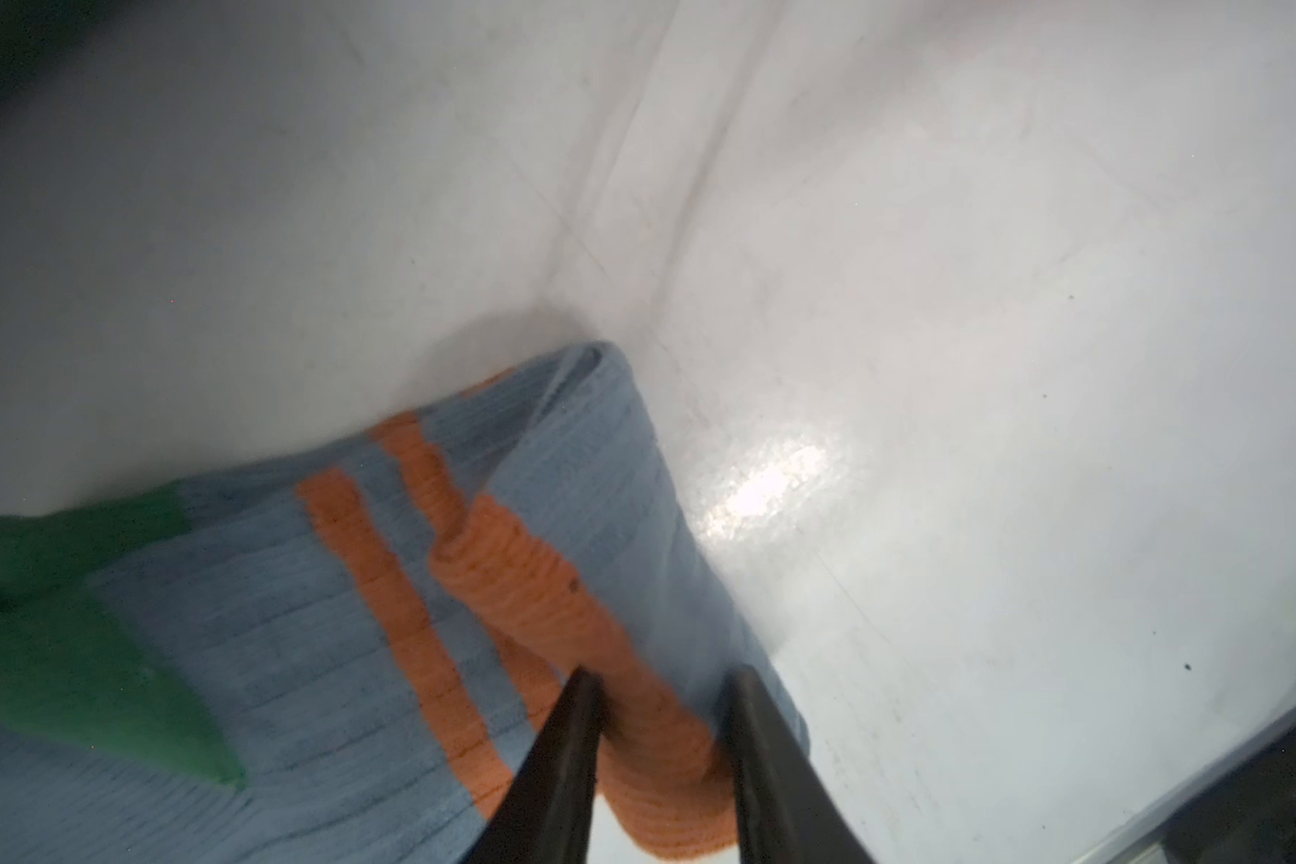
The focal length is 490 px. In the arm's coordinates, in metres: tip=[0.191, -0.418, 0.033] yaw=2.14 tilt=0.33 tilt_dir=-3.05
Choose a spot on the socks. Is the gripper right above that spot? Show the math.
Socks: pixel (340, 636)
Where the gripper would land: (661, 701)
Gap right in the image ≈ -0.062 m
Gap up in the image ≈ 0.011 m
Image right, in the arm's axes = (cos(yaw), sin(yaw)) = (cos(2.14), sin(2.14)) = (-0.539, 0.842)
Image up, in the arm's axes = (-sin(yaw), cos(yaw)) = (-0.842, -0.539)
Move = gap right × image right + gap up × image up = -0.062 × (-0.539, 0.842) + 0.011 × (-0.842, -0.539) = (0.024, -0.058) m
Target = tip + move = (0.191, -0.418) + (0.024, -0.058) = (0.215, -0.476) m
Distance to move = √(0.024² + (-0.058)²) = 0.063 m
Lined up (within 0.02 m)? 0.063 ≥ 0.02, so no
